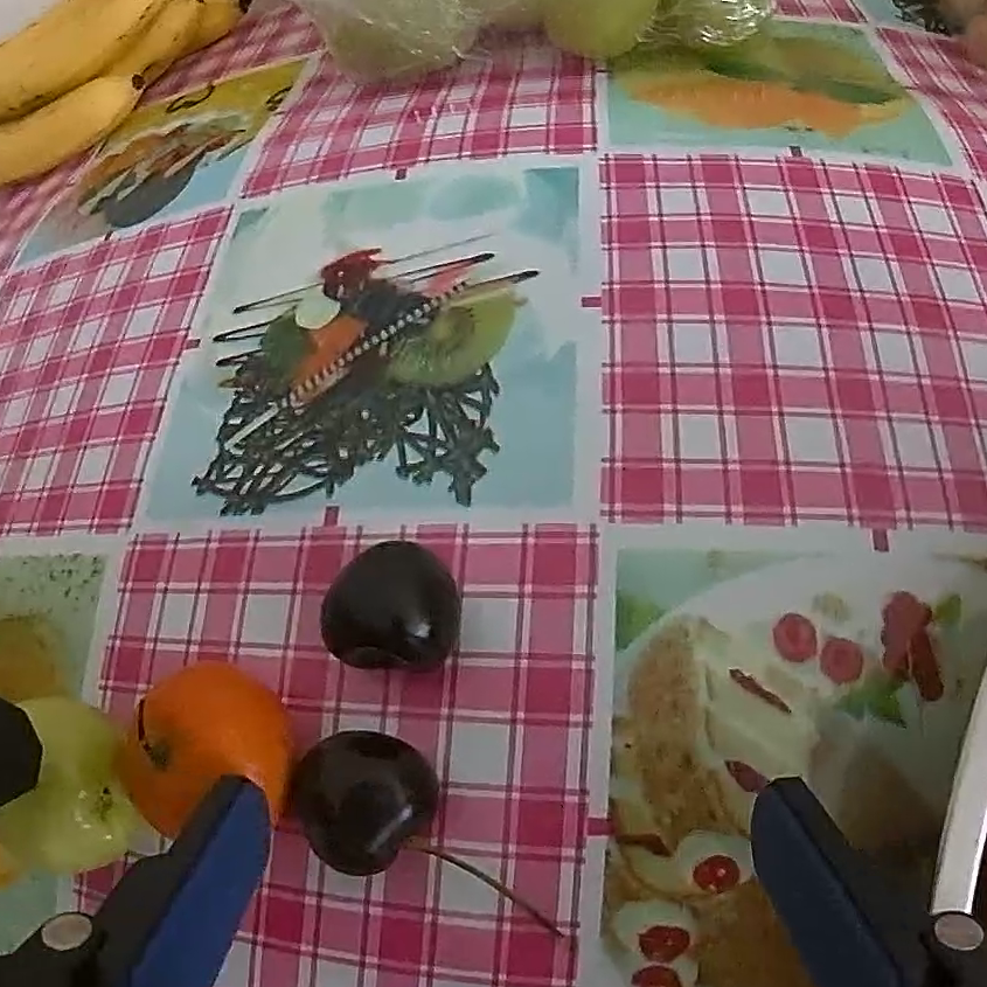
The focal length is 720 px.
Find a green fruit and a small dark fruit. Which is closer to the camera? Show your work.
Green fruit: pixel (602, 5), depth ≈ 17.5 cm
Small dark fruit: pixel (394, 606), depth ≈ 13.0 cm
Compare the depths: 13.0 < 17.5
Answer: small dark fruit
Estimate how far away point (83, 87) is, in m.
0.233
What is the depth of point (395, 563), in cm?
13.3
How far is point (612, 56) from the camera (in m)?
0.200
